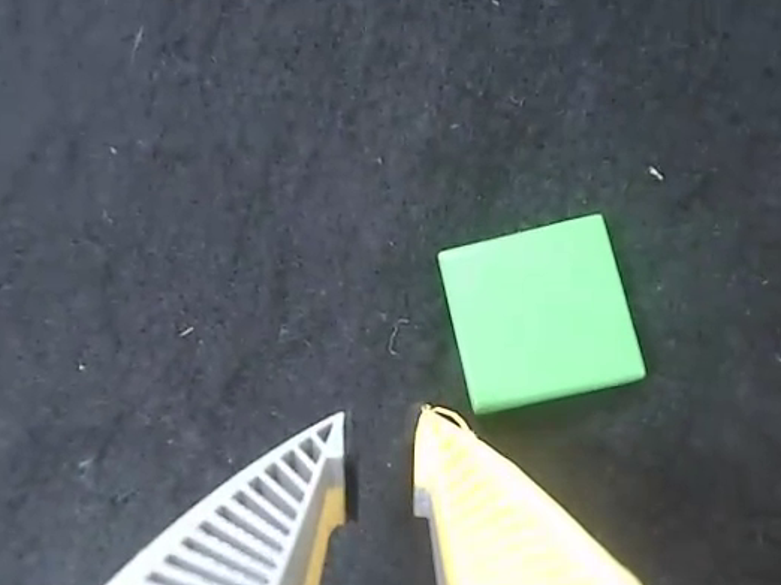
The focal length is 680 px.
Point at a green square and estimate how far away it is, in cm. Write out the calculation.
Position in the image: (543, 326)
Opposite edges: (455, 335), (624, 295)
Apparent span = √((624 - 455)² + (335 - 295)²) = 174 px
Actual span ≈ 3.5 cm
Depth = focal length · actual span / apparent span = 680 · 3.5 / 174 = 13.7 cm
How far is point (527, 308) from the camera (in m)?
0.139
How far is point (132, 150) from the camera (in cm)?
17.0
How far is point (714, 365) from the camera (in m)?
0.140
